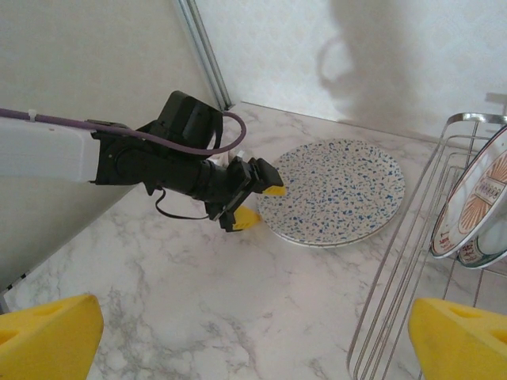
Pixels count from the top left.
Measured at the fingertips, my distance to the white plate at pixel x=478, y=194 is 0.40 m.
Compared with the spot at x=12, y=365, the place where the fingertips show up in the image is higher.
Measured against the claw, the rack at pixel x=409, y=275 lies right.
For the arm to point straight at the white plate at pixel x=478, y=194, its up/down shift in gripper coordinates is 0.09 m down.
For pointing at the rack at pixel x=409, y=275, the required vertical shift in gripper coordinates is down.
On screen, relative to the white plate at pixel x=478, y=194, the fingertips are lower.
